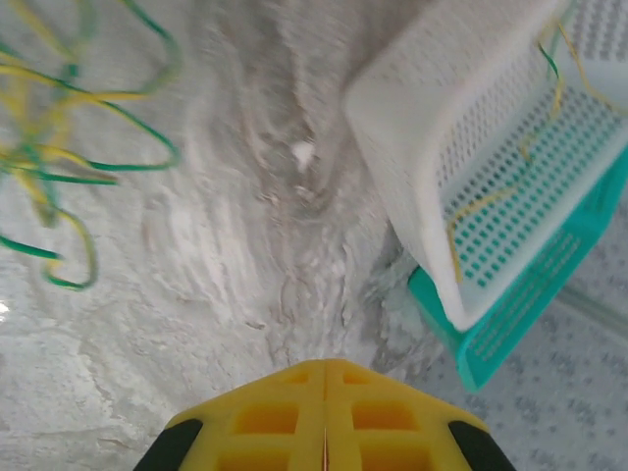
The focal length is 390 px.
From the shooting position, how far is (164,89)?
0.606 feet

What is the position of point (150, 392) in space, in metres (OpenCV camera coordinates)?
(-0.123, 0.114, 0.279)

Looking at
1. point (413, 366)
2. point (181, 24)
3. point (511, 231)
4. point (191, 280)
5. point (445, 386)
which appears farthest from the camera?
point (445, 386)

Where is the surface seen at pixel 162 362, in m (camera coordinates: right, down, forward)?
(-0.111, 0.090, 0.273)

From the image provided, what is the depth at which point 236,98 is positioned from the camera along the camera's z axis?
21.2 centimetres

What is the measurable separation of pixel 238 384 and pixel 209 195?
0.197m

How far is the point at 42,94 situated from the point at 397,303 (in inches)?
16.47

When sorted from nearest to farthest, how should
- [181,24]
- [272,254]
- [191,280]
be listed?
[181,24] < [191,280] < [272,254]

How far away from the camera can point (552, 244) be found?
62.2 cm

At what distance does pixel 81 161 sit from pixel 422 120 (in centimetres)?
15.8

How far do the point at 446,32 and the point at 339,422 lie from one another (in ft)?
0.710

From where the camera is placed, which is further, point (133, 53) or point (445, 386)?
point (445, 386)

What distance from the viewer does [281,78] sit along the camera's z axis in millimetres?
224

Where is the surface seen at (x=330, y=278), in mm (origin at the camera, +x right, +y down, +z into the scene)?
(11, 39, 358)

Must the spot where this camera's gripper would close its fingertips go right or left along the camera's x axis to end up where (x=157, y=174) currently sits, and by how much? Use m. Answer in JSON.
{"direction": "left", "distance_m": 0.087}

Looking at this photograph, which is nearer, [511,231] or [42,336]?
[42,336]

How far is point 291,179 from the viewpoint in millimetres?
267

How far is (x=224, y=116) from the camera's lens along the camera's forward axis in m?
0.212

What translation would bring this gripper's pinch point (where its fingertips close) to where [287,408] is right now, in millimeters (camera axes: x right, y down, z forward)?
(-7, -3, -22)

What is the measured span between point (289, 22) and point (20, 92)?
0.435 ft

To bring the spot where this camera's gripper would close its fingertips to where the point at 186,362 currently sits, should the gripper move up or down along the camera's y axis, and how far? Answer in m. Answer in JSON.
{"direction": "down", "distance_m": 0.060}

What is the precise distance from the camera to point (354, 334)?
45.1 cm

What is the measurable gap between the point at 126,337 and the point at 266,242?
0.110 meters

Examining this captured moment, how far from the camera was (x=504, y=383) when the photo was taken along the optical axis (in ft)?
2.417

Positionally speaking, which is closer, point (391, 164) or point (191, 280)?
point (391, 164)

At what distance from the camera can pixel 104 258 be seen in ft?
0.679

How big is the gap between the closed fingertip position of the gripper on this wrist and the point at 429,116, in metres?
0.125
